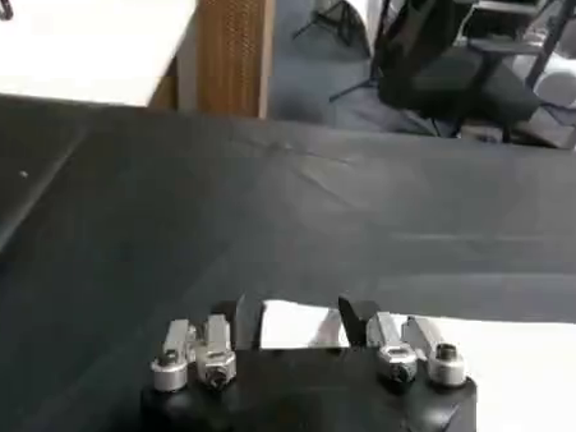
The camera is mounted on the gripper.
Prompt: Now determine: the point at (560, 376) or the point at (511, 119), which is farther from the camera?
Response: The point at (511, 119) is deeper.

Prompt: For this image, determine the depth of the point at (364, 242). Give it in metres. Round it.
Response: Roughly 0.29 m.

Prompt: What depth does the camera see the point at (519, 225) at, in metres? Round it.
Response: 0.32 m from the camera.

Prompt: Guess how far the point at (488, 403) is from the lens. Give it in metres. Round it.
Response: I'd estimate 0.21 m.

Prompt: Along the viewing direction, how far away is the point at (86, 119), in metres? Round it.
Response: I'd say 0.36 m.

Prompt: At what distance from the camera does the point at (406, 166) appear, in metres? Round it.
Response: Roughly 0.36 m.

